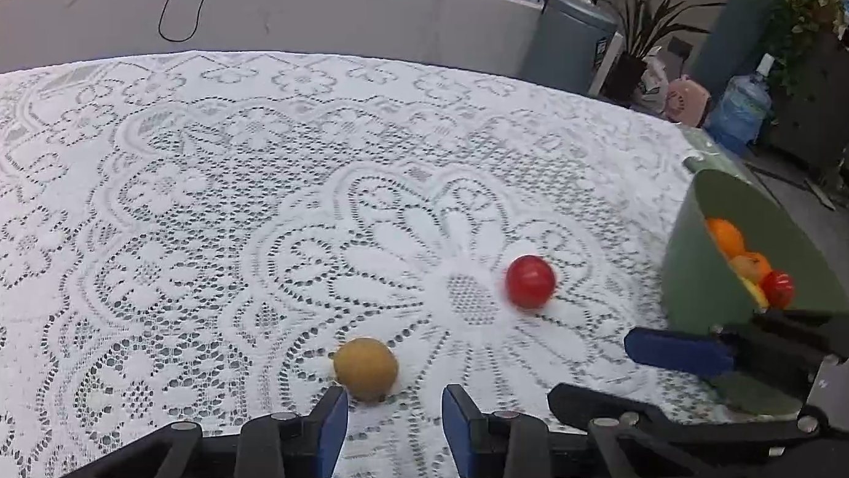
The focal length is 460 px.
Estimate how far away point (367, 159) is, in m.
0.323
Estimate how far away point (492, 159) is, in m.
0.360
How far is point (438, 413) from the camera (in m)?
0.205
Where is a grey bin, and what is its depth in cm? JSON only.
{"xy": [572, 39], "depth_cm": 123.8}
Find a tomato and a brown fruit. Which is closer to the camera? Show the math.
Tomato: pixel (531, 280), depth: about 24.5 cm
Brown fruit: pixel (367, 369), depth: about 19.1 cm
Depths: 19.1 < 24.5
Answer: brown fruit
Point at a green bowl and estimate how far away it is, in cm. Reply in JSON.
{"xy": [705, 294], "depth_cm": 22.2}
